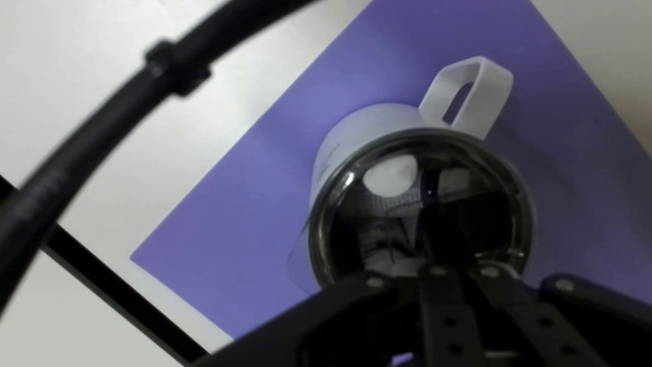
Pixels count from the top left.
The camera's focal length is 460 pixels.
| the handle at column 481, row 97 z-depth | 17.0 cm |
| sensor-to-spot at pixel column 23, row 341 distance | 29.0 cm |
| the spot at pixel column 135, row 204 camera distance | 26.5 cm |
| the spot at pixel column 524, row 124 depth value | 25.0 cm |
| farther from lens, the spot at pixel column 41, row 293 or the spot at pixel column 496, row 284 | the spot at pixel column 41, row 293 |
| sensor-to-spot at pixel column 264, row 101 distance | 24.8 cm |
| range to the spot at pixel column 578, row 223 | 26.6 cm |
